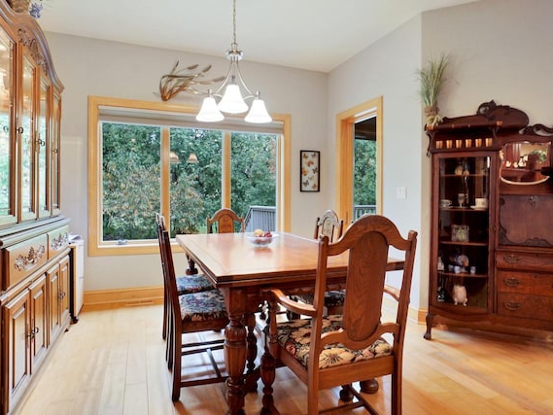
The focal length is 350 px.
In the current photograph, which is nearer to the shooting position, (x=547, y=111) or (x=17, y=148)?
(x=17, y=148)

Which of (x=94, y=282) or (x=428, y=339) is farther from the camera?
(x=94, y=282)

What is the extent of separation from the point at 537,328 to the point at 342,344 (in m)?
2.08

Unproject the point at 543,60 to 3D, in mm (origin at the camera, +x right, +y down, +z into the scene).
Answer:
(2195, -1205, 2836)

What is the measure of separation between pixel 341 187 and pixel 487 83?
1.94m

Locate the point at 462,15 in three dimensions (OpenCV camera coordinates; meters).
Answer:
(1.64, -1.70, 3.04)

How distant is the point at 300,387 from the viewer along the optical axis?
82.8 inches

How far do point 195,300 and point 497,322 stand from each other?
236 cm

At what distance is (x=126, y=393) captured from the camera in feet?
6.62

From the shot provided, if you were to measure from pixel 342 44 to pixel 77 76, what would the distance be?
2.83m

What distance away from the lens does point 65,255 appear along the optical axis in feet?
9.30

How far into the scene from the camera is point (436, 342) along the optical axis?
2787 millimetres

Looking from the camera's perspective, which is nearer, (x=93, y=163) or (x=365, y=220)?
(x=365, y=220)

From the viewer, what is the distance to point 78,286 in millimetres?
3196

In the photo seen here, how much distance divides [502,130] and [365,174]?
1.60m

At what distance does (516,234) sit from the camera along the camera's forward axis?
2772 mm

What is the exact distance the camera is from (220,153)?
14.0 feet

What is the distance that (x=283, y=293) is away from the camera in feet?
5.49

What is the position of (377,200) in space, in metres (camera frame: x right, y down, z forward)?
(1.11, -0.08, 3.80)

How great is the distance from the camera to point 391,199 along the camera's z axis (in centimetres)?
358

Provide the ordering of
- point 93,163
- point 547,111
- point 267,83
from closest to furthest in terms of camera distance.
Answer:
1. point 547,111
2. point 93,163
3. point 267,83

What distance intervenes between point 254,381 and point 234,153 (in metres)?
2.90

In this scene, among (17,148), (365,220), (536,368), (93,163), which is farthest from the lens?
(93,163)
